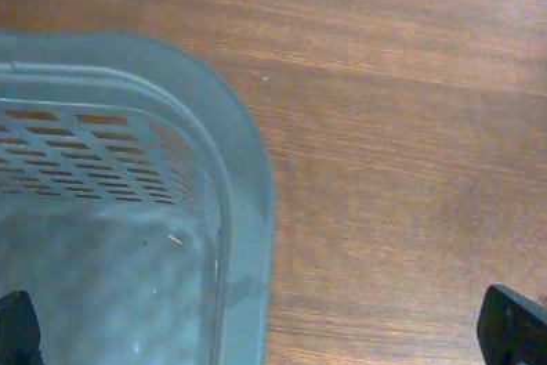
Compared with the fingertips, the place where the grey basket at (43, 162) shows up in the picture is higher.
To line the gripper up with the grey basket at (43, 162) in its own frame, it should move 14.9 cm to the left and 6.7 cm down.
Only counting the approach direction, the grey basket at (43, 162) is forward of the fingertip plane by 20.2 cm.
